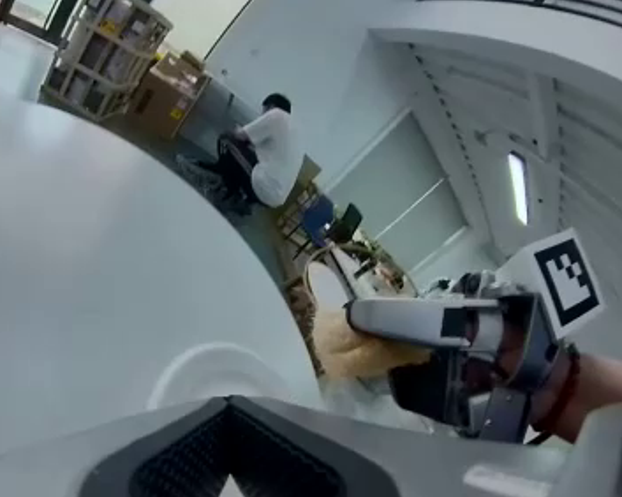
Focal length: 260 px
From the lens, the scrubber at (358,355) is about 0.2 metres away.
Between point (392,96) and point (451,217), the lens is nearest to point (392,96).
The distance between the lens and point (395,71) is 3.4 metres.
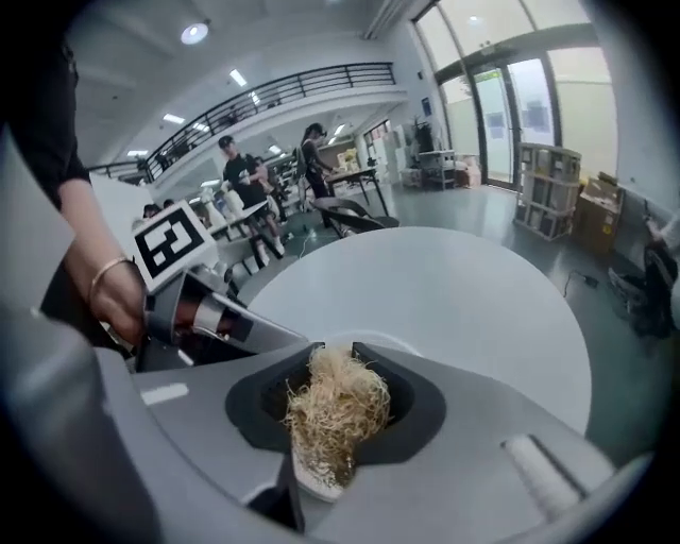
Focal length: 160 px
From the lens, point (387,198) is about 3.4 metres away.
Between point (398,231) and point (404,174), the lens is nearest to point (398,231).
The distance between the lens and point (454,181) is 2.7 metres.
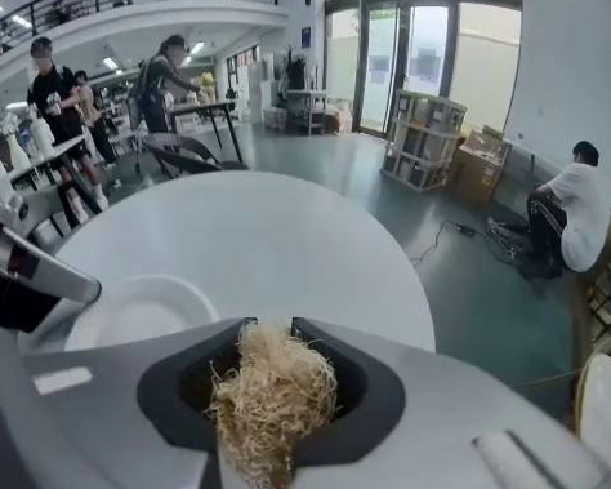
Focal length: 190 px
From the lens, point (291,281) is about 0.2 metres away.
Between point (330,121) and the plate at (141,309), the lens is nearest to the plate at (141,309).
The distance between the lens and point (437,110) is 1.4 metres.
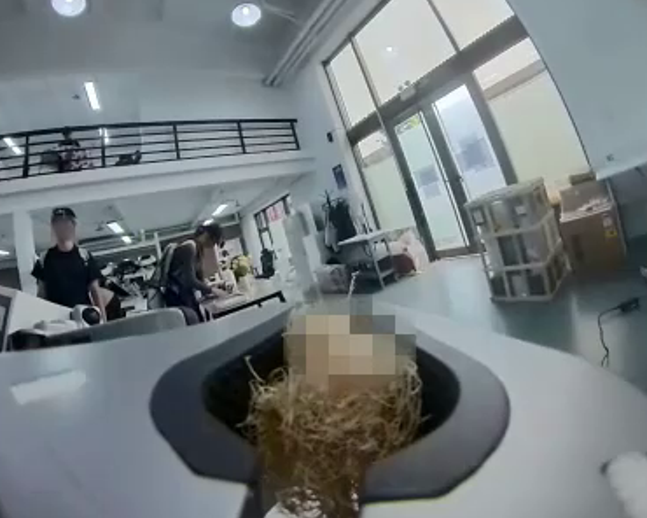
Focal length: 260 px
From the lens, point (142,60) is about 3.5 metres away.
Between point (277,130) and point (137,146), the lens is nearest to point (137,146).
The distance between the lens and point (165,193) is 4.2 metres.
